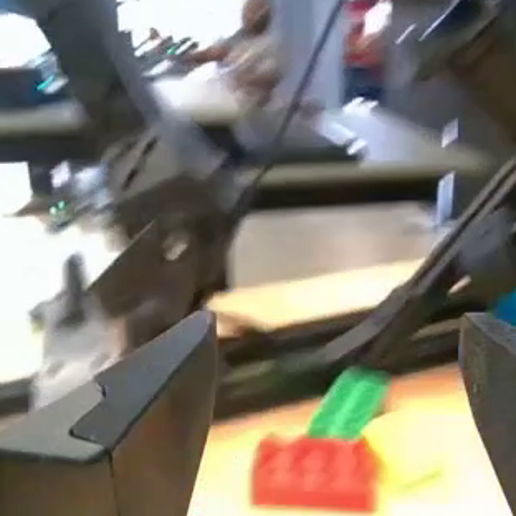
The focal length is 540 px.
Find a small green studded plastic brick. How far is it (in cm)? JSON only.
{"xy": [354, 401], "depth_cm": 32.1}
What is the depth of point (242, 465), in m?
0.299
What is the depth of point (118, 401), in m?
0.070
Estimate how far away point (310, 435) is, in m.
0.303
